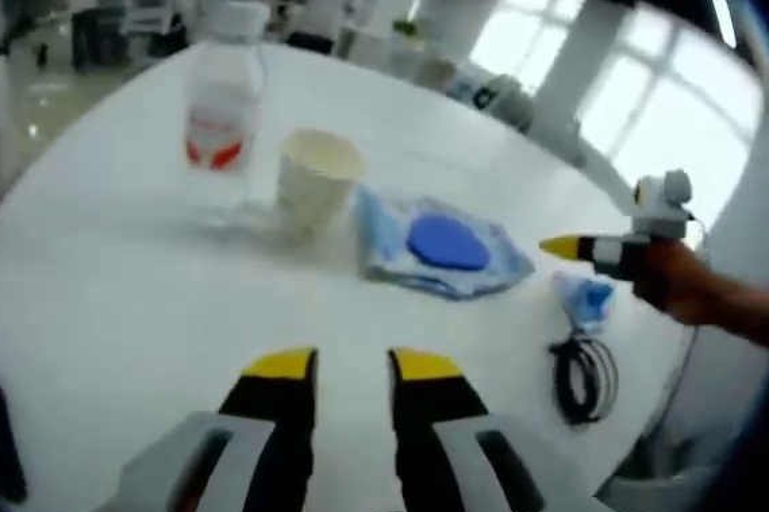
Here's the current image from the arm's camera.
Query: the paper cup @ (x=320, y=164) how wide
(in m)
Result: Approximately 0.057 metres.
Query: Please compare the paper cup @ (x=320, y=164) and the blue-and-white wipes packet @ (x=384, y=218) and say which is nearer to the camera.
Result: The paper cup.
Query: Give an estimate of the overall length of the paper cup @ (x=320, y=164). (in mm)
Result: Approximately 79 millimetres.
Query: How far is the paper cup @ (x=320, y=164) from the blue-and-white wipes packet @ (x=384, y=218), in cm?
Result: Approximately 10.3 centimetres.
